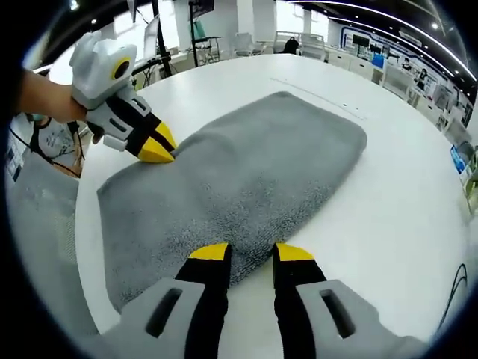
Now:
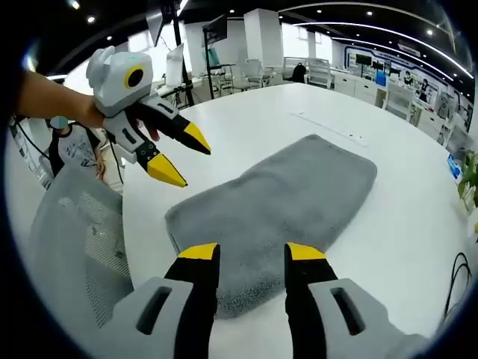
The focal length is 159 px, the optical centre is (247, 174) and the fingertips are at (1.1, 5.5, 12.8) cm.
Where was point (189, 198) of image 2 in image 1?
[125, 168]
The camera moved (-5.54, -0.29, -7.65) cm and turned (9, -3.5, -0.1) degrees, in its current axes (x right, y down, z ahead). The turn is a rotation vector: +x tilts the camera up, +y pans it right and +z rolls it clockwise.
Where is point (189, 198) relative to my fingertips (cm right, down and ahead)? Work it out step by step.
Match in image 1: (125, 168)
Lens distortion: too large to triangulate
Depth by eye ≈ 24.4 cm
Right of the camera ≈ -9.5 cm
Down from the camera ≈ 3.9 cm
From the fingertips = (right, down, depth) - fingertips = (-9.5, 3.9, 24.4) - (1.1, 5.5, 12.8) = (-10.6, -1.6, 11.6) cm
Would the fingertips close on that exact spot? no
